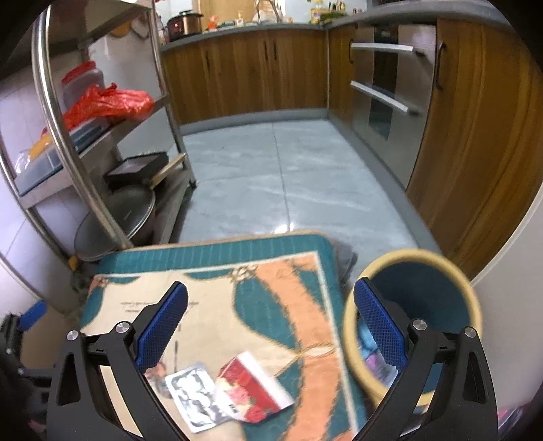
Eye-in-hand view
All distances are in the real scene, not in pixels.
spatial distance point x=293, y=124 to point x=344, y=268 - 1290 millimeters.
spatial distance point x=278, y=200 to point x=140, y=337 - 776 millimeters.
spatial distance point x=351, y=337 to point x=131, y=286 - 386 millimeters.
